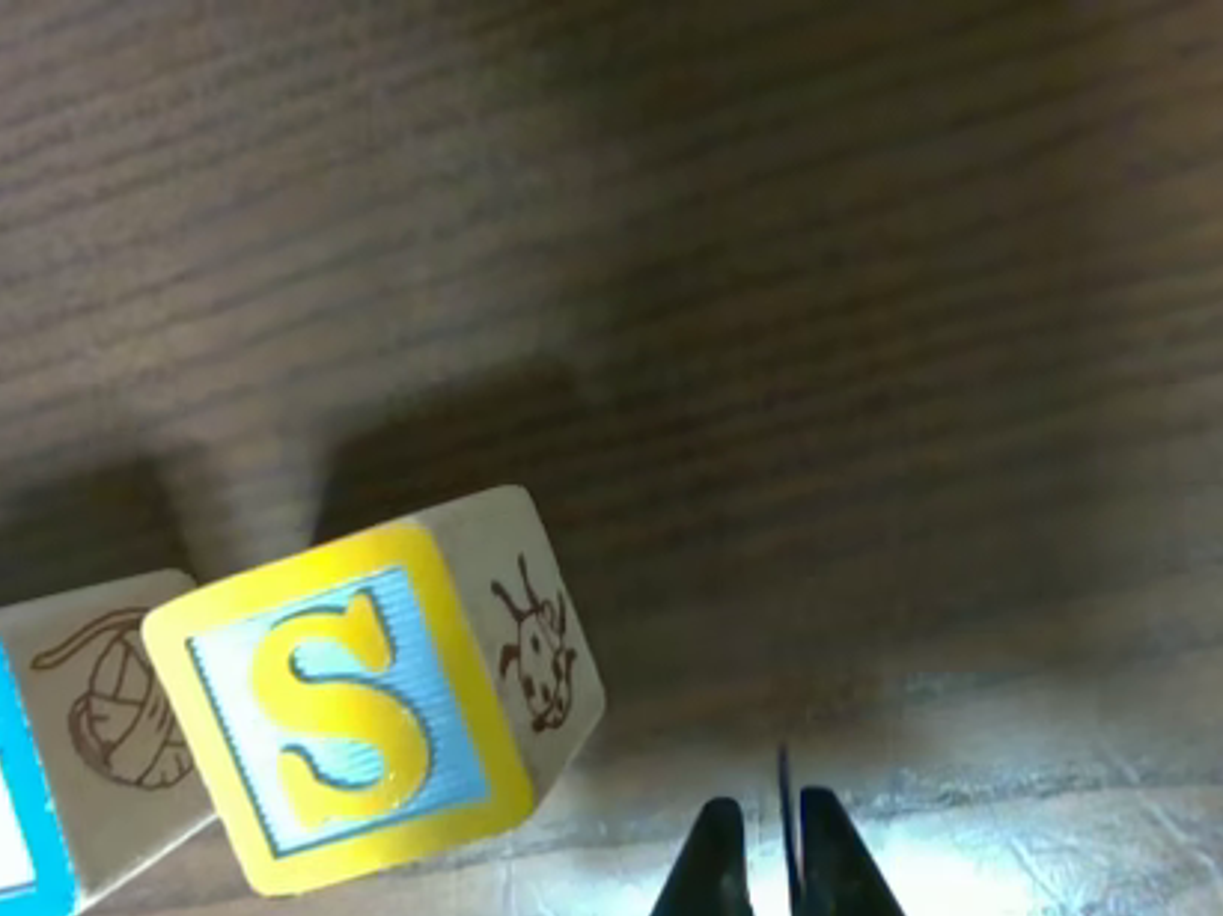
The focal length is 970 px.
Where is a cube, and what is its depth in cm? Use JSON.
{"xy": [379, 673], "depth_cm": 8.6}
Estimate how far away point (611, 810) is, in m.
0.12
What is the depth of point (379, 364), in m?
0.11
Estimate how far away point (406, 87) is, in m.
0.11
